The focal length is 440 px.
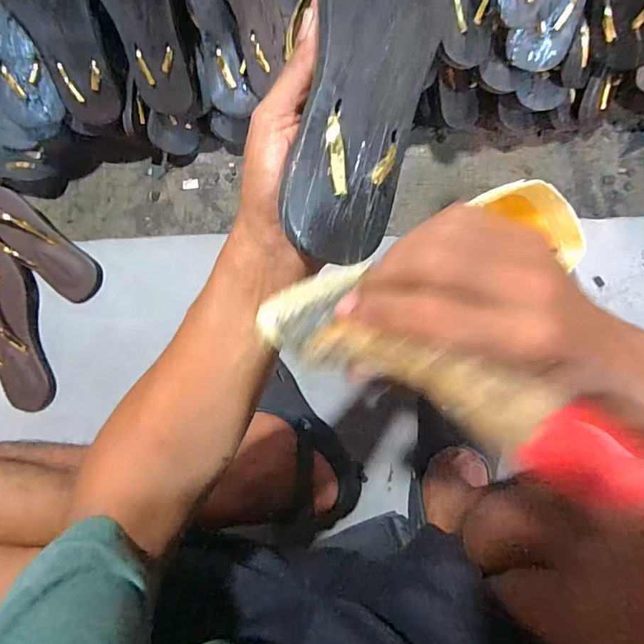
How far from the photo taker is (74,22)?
466 millimetres

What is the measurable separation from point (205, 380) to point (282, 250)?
9.3 cm

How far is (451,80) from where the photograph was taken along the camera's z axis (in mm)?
513

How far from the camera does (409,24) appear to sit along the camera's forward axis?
0.776ft

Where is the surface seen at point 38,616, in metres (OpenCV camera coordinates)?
(-0.138, 0.139, 0.230)

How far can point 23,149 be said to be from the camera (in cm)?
63.2

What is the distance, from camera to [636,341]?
22.2 centimetres

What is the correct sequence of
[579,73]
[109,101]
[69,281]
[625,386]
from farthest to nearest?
[69,281] → [109,101] → [579,73] → [625,386]

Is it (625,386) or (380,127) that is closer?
(625,386)

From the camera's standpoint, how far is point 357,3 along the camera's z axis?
0.215 metres

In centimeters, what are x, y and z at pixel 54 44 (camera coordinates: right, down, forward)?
(-31.8, -33.2, 47.8)

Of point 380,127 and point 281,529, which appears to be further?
point 281,529

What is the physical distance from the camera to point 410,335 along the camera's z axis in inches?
6.95

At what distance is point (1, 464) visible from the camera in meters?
0.391

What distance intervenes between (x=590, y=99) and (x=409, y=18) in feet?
1.327

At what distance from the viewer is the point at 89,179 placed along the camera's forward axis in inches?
25.57

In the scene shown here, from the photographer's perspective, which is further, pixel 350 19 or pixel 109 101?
pixel 109 101

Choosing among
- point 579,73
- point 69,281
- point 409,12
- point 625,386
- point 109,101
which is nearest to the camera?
point 625,386

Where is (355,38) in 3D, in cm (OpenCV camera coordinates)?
(1.8, -15.4, 21.9)

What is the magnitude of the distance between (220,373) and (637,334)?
224mm

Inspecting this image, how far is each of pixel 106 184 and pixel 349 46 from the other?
556 mm

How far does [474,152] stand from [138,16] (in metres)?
0.448

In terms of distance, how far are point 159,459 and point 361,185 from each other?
20.2 cm
